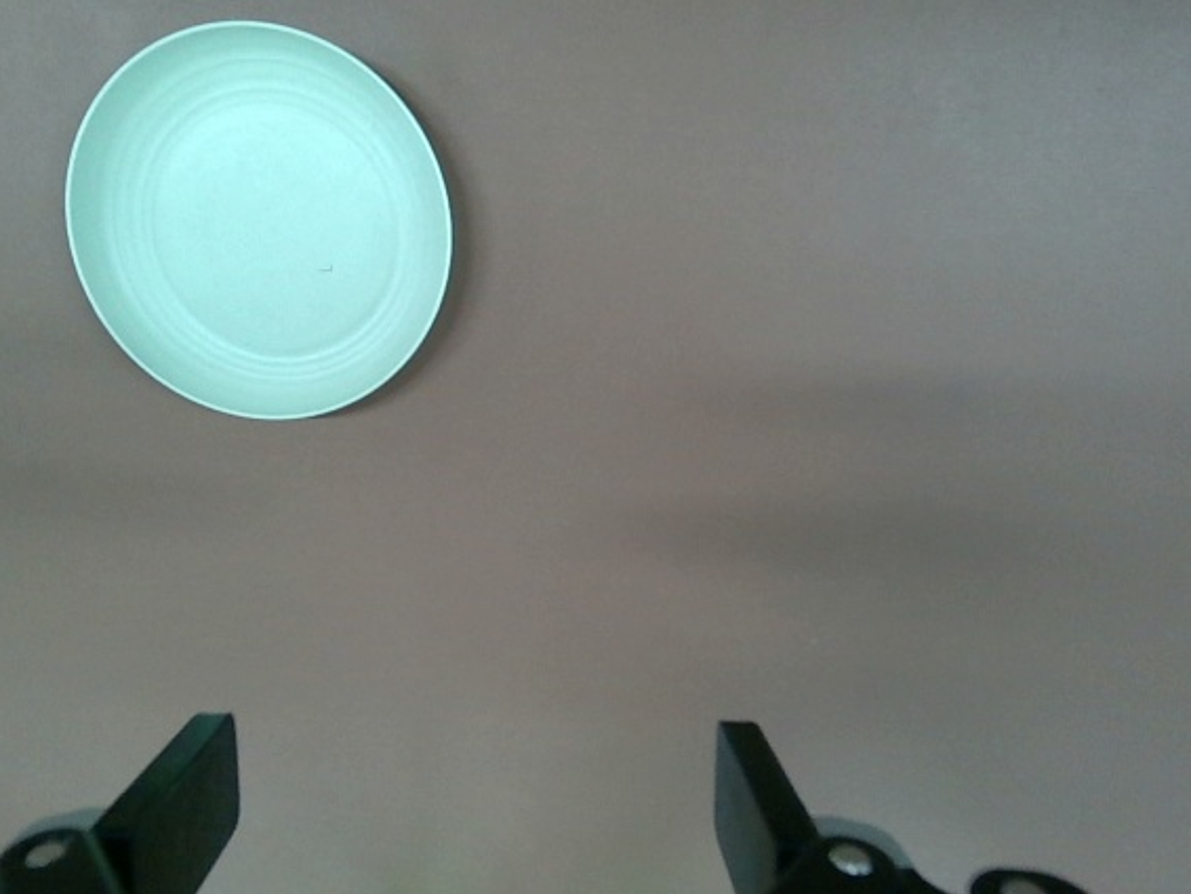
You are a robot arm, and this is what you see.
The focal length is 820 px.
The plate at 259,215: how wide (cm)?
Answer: roughly 22.8 centimetres
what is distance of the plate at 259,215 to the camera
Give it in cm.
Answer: roughly 48.9 centimetres
